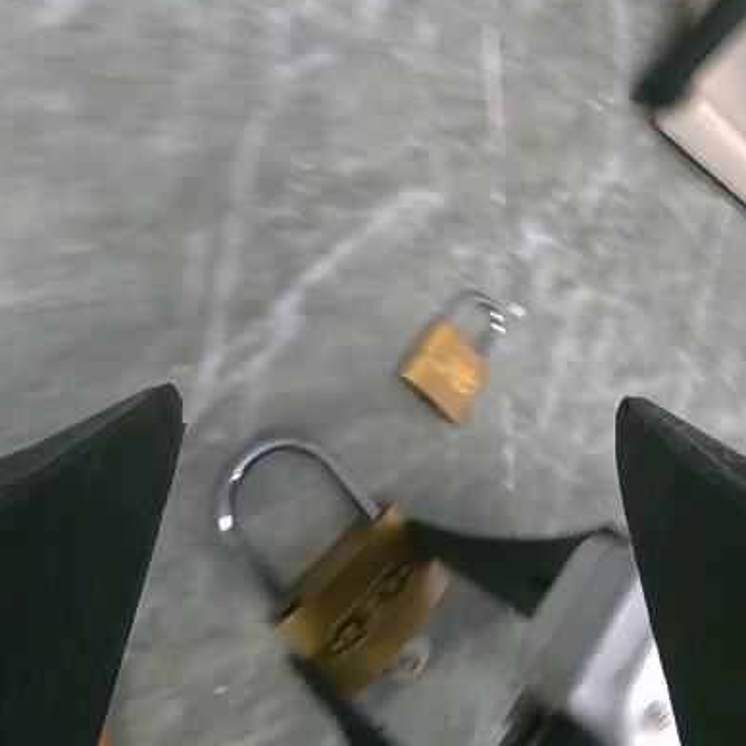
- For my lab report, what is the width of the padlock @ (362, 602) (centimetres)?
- about 5.7 centimetres
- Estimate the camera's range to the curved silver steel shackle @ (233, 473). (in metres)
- about 0.290 metres
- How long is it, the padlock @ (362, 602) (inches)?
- about 4.0 inches
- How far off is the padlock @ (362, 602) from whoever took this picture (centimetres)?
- about 29.7 centimetres
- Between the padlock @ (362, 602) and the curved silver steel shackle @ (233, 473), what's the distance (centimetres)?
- about 7.2 centimetres
